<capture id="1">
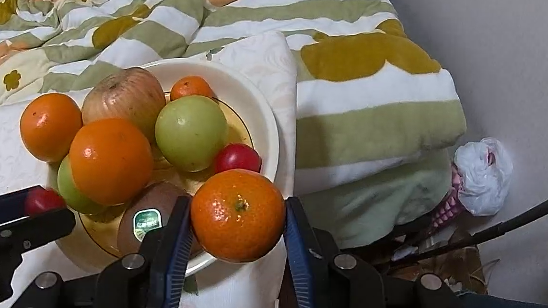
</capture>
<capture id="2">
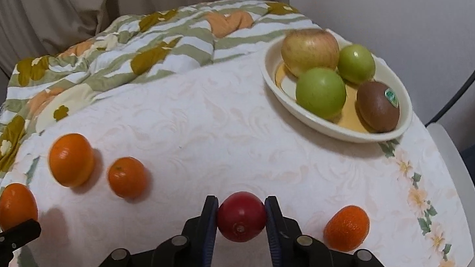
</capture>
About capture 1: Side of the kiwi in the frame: left.
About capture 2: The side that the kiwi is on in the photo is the right.
